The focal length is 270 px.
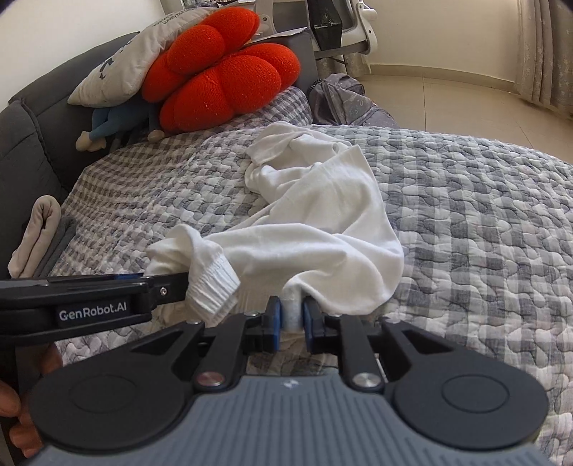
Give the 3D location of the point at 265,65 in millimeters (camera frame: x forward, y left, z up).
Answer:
(458, 47, 349)

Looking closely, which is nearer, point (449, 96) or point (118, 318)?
point (118, 318)

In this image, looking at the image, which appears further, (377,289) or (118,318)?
(377,289)

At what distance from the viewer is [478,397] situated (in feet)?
0.133

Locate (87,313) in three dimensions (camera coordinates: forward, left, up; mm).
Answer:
(94, 94, -35)

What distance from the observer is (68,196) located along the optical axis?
1.695ft

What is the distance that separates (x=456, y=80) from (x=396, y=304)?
2.190 m

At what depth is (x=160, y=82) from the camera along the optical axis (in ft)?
1.558

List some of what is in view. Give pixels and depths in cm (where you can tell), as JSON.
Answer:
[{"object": "blue soft toy", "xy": [111, 125], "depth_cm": 55.0}, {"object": "ribbed cuff", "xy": [211, 290], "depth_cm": 14.6}, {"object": "garment", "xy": [322, 222]}, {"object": "red flower cushion", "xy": [222, 75], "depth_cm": 45.0}]

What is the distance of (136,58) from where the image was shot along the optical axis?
43.0 centimetres

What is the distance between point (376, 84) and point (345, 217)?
186.5 centimetres

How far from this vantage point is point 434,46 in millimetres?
1386

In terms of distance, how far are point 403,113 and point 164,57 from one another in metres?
1.213

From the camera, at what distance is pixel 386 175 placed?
0.265 meters

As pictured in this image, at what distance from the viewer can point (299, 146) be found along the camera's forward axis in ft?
0.924

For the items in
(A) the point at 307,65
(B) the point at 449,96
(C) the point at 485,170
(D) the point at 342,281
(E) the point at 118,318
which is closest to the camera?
(E) the point at 118,318

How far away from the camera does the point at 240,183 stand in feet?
1.090

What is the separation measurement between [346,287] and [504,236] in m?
0.161
